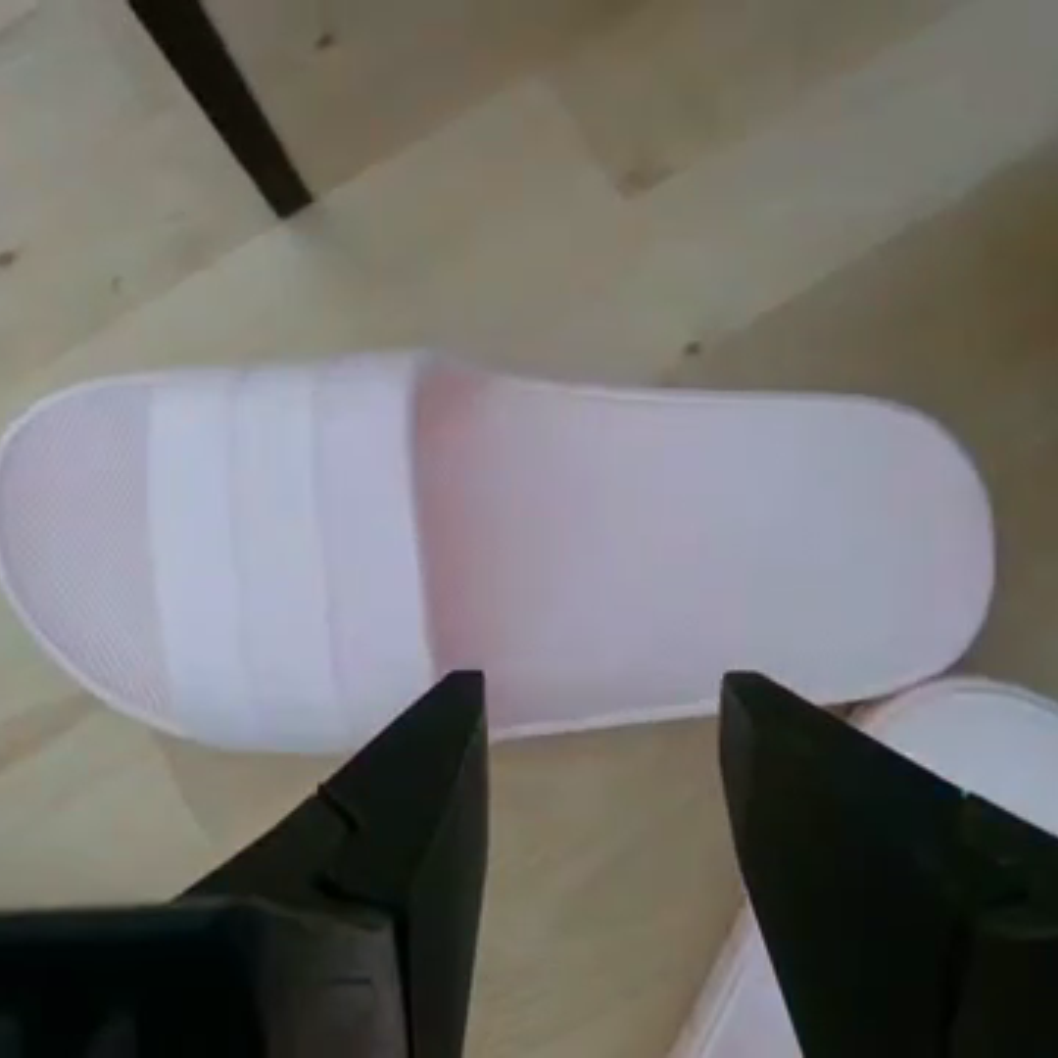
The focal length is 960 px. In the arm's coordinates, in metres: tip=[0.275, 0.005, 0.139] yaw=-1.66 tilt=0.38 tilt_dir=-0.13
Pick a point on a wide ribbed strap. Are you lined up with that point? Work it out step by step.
Wide ribbed strap: at (280, 480)
Going straight down, the gripper lands at: (550, 626)
Gap right in the picture ≈ -0.060 m
Gap up in the picture ≈ 0.035 m
Picture right, in the arm's axes = (cos(yaw), sin(yaw)) = (cos(-1.66), sin(-1.66)) = (-0.089, -0.996)
Picture up, in the arm's axes = (-sin(yaw), cos(yaw)) = (0.996, -0.089)
Move = gap right · picture right + gap up · picture up = -0.060 · (-0.089, -0.996) + 0.035 · (0.996, -0.089) = (0.040, 0.057) m
Target = tip + move = (0.275, 0.005) + (0.040, 0.057) = (0.315, 0.062) m
Length of the move = √(0.040² + 0.057²) = 0.070 m
Lined up (within 0.02 m)? 0.070 ≥ 0.02, so no
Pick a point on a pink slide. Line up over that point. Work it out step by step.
Pink slide: at (307, 533)
Going straight down, the gripper lands at: (550, 626)
Gap right in the picture ≈ -0.054 m
Gap up in the picture ≈ 0.023 m
Picture right, in the arm's axes = (cos(yaw), sin(yaw)) = (cos(-1.66), sin(-1.66)) = (-0.089, -0.996)
Picture up, in the arm's axes = (-sin(yaw), cos(yaw)) = (0.996, -0.089)
Move = gap right · picture right + gap up · picture up = -0.054 · (-0.089, -0.996) + 0.023 · (0.996, -0.089) = (0.028, 0.052) m
Target = tip + move = (0.275, 0.005) + (0.028, 0.052) = (0.303, 0.057) m
Length of the move = √(0.028² + 0.052²) = 0.059 m
Lined up already (within 0.02 m)? 0.059 ≥ 0.02, so no
